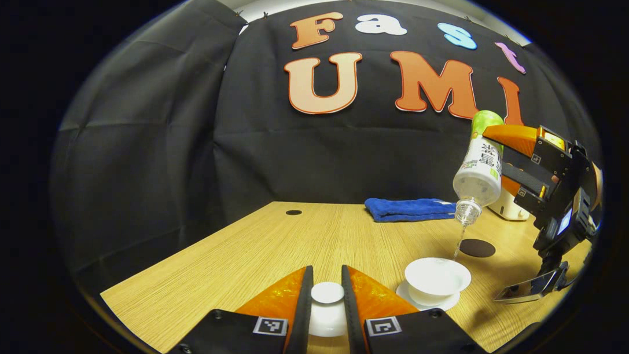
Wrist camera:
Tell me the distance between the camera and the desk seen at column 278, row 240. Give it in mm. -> 405 mm
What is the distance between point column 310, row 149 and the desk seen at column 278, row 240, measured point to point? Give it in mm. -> 425 mm
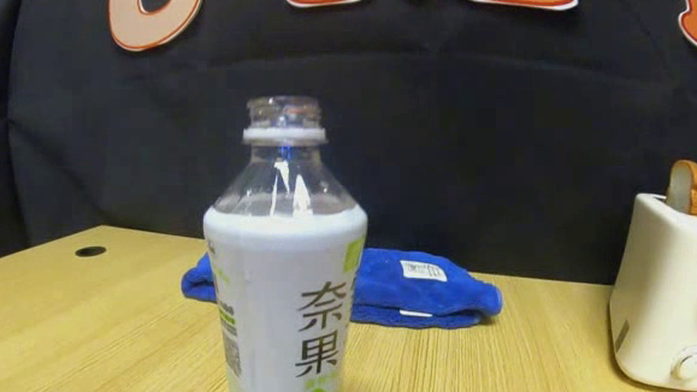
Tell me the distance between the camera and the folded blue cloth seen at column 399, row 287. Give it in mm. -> 399 mm
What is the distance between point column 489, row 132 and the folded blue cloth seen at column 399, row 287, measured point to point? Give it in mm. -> 215 mm
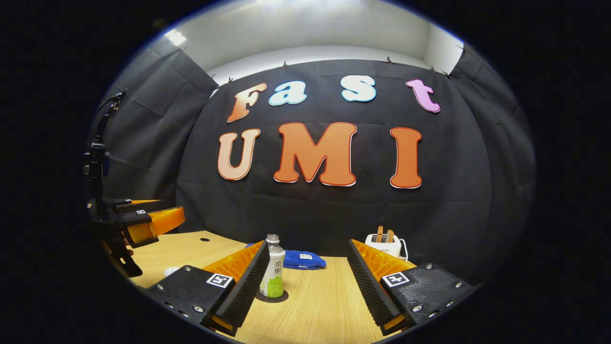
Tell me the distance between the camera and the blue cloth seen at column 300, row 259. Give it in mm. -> 495 mm
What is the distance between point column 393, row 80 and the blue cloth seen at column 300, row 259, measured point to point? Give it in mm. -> 1055 mm
